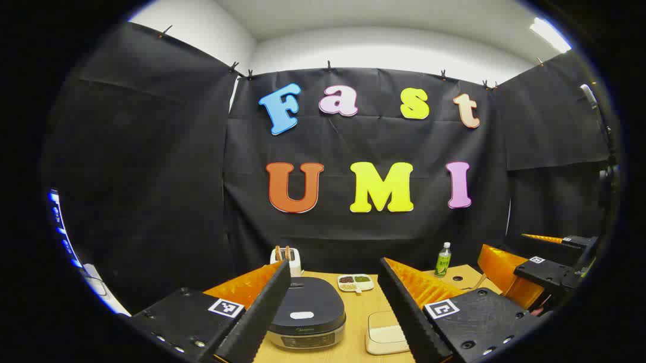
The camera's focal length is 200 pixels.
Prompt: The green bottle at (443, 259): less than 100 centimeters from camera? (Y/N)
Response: Y

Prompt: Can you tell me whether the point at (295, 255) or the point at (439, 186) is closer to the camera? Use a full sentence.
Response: The point at (295, 255) and the point at (439, 186) differ in depth, and the closer of them is the point at (295, 255).

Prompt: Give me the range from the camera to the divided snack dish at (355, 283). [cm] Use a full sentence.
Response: The camera is separated from the divided snack dish at (355, 283) by 69.3 centimeters.

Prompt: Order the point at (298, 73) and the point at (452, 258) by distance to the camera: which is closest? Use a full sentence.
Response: In this photo, of the point at (298, 73) and the point at (452, 258), the one closer to the camera is the point at (452, 258).

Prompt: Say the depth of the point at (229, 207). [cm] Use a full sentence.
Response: Along the camera's viewing axis, the point at (229, 207) is 96.2 centimeters out.

